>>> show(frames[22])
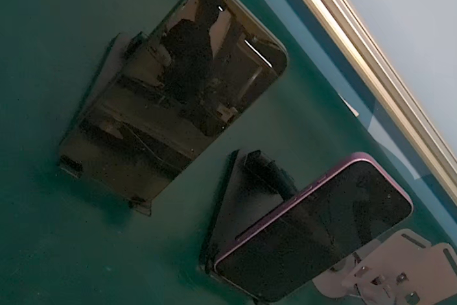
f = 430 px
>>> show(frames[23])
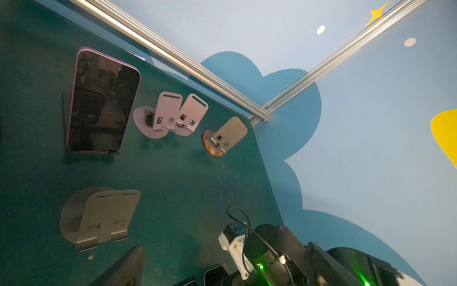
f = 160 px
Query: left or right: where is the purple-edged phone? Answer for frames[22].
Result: right
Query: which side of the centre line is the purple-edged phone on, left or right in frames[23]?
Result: left
